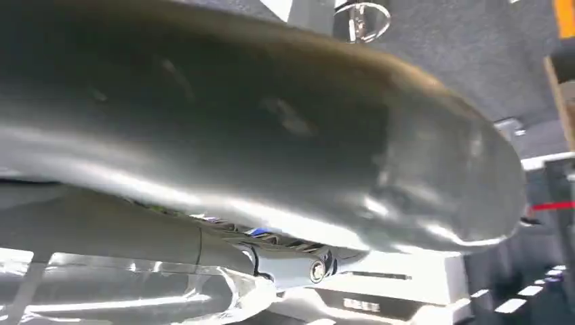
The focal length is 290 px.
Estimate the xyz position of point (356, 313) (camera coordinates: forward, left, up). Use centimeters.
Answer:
(492.7, -115.3, -251.5)

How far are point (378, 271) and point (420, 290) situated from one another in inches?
27.70

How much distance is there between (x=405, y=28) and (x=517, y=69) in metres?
1.083

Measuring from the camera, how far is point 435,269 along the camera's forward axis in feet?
14.780

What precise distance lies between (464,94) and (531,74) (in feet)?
1.429

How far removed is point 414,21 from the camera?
1546 millimetres

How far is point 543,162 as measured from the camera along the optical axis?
4364 millimetres

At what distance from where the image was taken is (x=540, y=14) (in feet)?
5.076

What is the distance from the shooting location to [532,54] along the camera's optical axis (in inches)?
74.71

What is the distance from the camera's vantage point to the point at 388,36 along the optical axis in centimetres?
165.8

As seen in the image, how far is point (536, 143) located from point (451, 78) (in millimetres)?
2625

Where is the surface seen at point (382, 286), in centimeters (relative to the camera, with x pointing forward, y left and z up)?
(486.5, -157.8, -204.1)

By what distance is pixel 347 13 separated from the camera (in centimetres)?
146.8

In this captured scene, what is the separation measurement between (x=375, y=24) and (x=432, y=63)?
0.645 metres

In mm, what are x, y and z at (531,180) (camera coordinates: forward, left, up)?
(4414, -3708, -242)

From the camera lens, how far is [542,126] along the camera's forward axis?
3164mm

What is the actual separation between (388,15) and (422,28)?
0.889 feet

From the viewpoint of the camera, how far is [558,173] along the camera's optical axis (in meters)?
4.191
